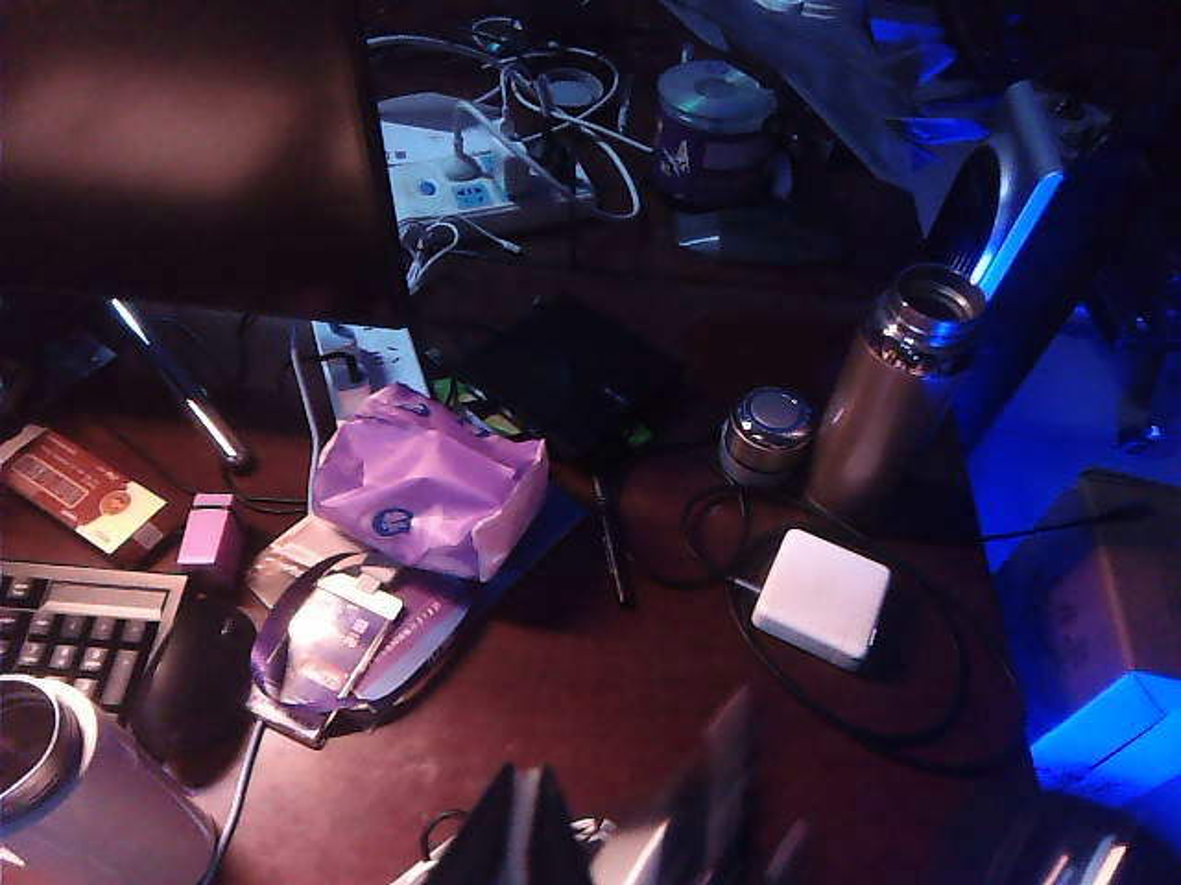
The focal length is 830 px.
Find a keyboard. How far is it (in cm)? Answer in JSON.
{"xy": [80, 625], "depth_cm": 53.3}
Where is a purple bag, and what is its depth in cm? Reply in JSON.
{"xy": [425, 487], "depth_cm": 55.2}
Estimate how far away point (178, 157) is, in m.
0.476
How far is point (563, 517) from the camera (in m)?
0.644
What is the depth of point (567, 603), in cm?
60.4
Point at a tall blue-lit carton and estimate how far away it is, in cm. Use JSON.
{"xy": [1089, 590], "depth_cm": 62.9}
